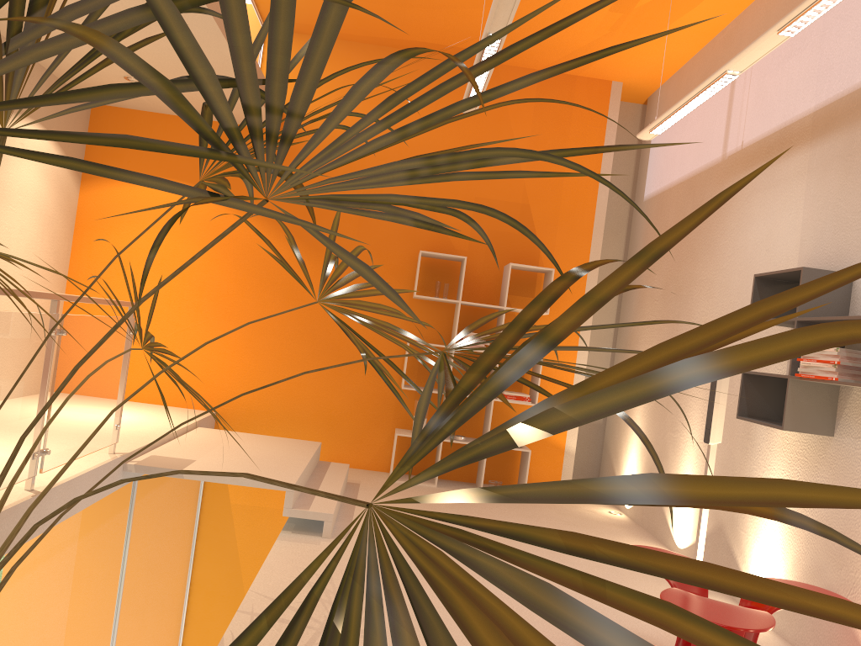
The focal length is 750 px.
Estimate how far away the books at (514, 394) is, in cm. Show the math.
Opposite edges: (503, 393), (529, 397)
Physical size ≈ 23.6 cm
Apparent size = √((529 - 503)² + (397 - 393)²) = 26 px
Distance = focal length × physical size / apparent size = 750 × 23.6 / 26 = 680.8 cm
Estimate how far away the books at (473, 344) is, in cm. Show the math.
Opposite edges: (461, 345), (488, 345)
Physical size ≈ 23.2 cm
Apparent size = 488 - 461 = 27 px
Distance = focal length × physical size / apparent size = 750 × 23.2 / 27 = 644.4 cm
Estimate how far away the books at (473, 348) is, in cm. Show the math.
Opposite edges: (462, 349), (483, 351)
Physical size ≈ 18.5 cm
Apparent size = √((483 - 462)² + (351 - 349)²) = 21 px
Distance = focal length × physical size / apparent size = 750 × 18.5 / 21 = 660.7 cm
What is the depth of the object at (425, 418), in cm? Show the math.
Opposite edges: (415, 400), (427, 421)
Physical size ≈ 21.6 cm
Apparent size = √((427 - 415)² + (421 - 400)²) = 24 px
Distance = focal length × physical size / apparent size = 750 × 21.6 / 24 = 675.0 cm
